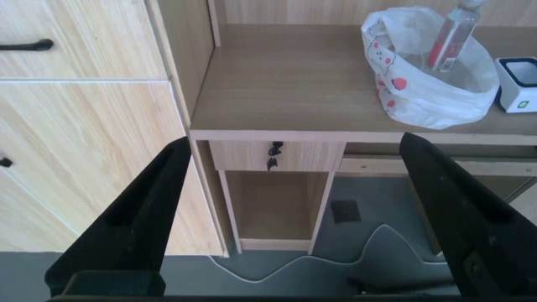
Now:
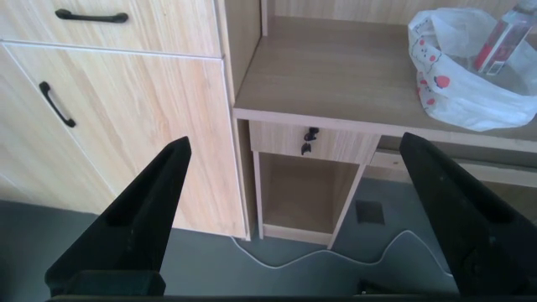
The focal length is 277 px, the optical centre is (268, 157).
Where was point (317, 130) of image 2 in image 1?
[281, 143]
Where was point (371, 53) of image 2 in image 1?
[328, 56]
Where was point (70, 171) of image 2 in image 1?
[17, 212]
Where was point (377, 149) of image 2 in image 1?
[344, 156]
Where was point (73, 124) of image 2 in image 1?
[9, 163]
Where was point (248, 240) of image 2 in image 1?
[227, 256]
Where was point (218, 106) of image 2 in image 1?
[173, 130]
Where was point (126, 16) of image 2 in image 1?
[50, 42]
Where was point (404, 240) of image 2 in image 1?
[381, 234]
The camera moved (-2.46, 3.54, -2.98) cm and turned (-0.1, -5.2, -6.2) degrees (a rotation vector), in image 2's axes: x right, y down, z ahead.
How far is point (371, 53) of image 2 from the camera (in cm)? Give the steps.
Same point in image 1: (328, 56)
Lens distortion: small
With the camera's turn undone = (328, 56) rotated by (0.1, 5.2, 6.2) degrees = (366, 61)
Disparity in y = 61 - 53 = 8 px, too small to triangulate
Estimated depth ~ 72.7 cm
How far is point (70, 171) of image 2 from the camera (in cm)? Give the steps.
Same point in image 1: (17, 212)
Lens distortion: small
With the camera's turn undone = (17, 212) rotated by (0.1, 5.2, 6.2) degrees = (55, 183)
Disparity in x = 55 - 70 = -15 px
Pixels from centre = 55 - 268 = -213 px
Depth = (focal length * move right - pixels from centre * move ahead) / disparity = (277 * (-2.46) - (-213) * (-2.98)) / (-15) = (-681.42 - 634.74) / (-15) = -1316.16 / (-15) = 87.7 cm
